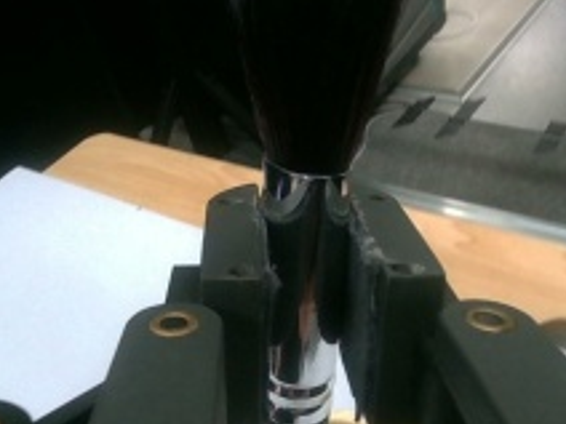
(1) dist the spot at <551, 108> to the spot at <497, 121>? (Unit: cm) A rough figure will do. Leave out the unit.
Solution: 14
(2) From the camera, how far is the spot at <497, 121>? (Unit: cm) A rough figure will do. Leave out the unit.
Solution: 166
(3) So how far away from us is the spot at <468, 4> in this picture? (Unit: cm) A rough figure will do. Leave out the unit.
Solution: 224
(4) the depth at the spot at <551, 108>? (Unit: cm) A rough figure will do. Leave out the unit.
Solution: 164
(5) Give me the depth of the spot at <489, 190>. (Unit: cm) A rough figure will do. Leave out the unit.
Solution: 144
